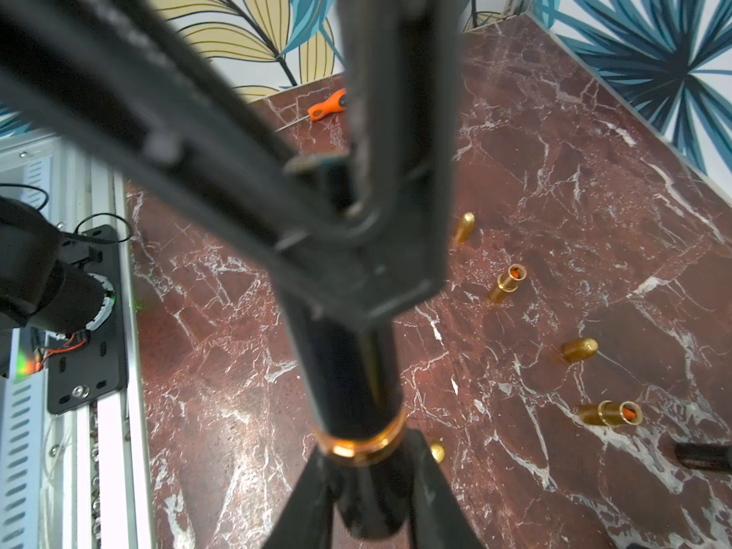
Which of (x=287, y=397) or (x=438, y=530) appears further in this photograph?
(x=287, y=397)

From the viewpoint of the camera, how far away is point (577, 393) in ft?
0.995

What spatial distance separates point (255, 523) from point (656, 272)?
481 mm

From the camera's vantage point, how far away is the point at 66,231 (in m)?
0.397

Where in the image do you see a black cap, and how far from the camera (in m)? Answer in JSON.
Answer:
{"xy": [713, 458], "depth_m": 0.251}

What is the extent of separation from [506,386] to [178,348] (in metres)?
0.347

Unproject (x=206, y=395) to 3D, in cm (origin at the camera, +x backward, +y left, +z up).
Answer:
(-31.8, 16.3, -11.5)

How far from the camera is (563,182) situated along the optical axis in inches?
15.77

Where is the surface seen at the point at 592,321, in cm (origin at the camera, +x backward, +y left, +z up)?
(-33.0, -24.3, -4.7)

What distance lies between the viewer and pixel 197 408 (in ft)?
1.026

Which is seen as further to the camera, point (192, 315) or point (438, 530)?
point (192, 315)

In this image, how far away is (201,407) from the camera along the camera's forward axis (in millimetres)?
313

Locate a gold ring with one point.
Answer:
[359,447]

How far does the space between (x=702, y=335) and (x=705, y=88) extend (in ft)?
0.989

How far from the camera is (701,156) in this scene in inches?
16.38

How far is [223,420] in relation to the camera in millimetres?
308

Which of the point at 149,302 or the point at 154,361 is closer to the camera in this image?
the point at 154,361

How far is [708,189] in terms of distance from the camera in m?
0.387

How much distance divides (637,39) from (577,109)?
0.120 m
